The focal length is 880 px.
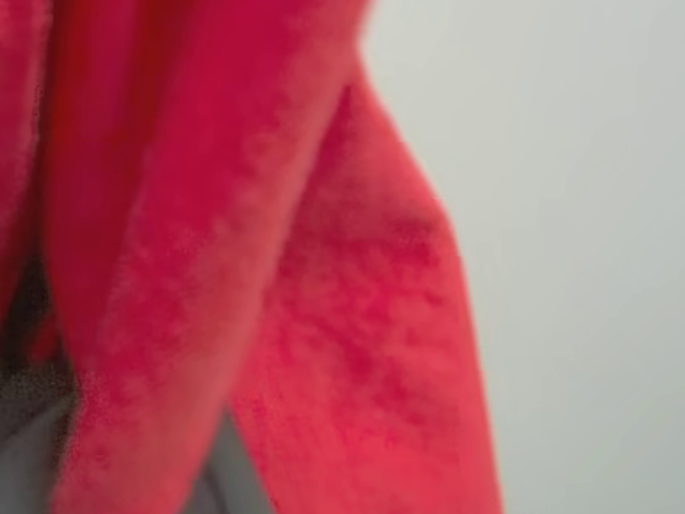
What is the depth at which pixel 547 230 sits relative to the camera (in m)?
0.658

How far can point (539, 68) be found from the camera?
2.035ft

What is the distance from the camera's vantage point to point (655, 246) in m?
0.640

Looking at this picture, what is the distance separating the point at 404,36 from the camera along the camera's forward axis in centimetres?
63.9

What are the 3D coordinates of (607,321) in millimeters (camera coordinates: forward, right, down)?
(668, 175, 43)

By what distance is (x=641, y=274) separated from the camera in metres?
0.650

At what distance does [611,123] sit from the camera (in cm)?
62.0

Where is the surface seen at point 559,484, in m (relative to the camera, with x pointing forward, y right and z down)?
(0.725, 0.155, 0.170)

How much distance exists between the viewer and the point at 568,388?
0.695m

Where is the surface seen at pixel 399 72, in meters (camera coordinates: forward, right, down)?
(0.648, 0.038, -0.132)

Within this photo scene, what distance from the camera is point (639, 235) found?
0.640 meters

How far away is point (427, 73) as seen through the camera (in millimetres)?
644
